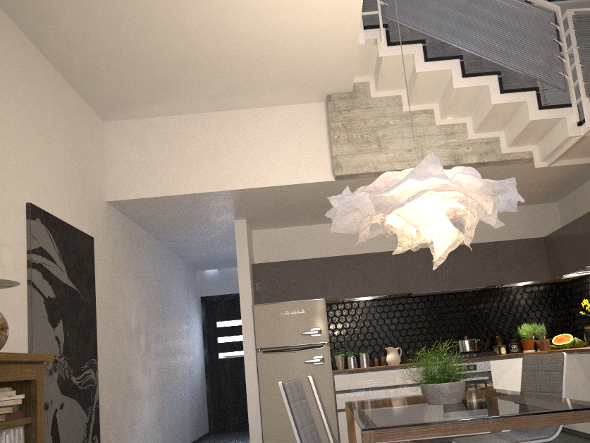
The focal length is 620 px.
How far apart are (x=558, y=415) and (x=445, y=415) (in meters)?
0.45

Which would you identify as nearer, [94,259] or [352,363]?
[94,259]

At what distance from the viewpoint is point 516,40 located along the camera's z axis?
5.22 m

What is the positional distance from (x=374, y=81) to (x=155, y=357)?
13.2ft

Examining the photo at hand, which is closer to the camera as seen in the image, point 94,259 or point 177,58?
point 177,58

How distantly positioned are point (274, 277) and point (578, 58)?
4054mm

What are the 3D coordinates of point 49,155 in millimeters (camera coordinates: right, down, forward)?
(-1897, -506, 4936)

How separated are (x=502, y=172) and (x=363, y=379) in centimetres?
271

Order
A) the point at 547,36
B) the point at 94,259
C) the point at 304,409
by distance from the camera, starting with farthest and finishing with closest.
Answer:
the point at 94,259, the point at 547,36, the point at 304,409

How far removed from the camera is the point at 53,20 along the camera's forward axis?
4577mm

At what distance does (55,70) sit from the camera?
5.25 meters

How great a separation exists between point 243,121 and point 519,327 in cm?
419

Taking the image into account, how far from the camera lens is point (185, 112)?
6.30m

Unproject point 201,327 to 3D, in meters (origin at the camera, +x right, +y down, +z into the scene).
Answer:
(-1.56, 1.79, 10.48)

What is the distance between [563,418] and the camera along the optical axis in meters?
2.41

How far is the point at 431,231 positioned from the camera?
3227 mm

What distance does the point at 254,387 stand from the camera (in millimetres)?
6927

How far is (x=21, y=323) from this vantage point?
415 centimetres

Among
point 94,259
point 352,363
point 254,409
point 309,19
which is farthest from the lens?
point 352,363

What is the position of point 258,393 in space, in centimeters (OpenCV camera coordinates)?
(-41, 192, 691)

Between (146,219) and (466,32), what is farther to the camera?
(146,219)

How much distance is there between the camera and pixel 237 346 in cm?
1050

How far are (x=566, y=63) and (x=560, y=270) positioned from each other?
2777mm
